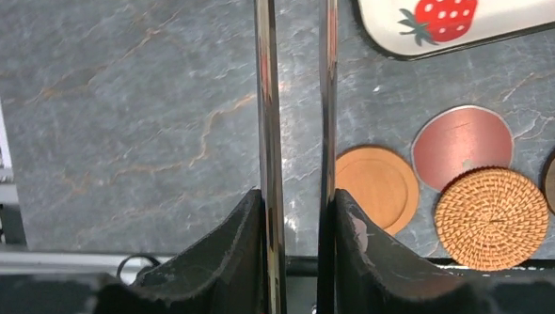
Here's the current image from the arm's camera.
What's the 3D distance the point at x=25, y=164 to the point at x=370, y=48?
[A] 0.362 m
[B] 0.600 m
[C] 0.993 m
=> [A]
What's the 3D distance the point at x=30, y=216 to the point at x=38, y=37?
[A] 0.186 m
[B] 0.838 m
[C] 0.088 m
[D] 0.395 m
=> [A]
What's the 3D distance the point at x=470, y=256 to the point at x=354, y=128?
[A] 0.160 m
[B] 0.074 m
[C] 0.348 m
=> [A]
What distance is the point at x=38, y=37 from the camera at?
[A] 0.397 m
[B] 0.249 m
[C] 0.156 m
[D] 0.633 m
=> [A]
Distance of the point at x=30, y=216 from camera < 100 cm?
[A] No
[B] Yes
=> [B]
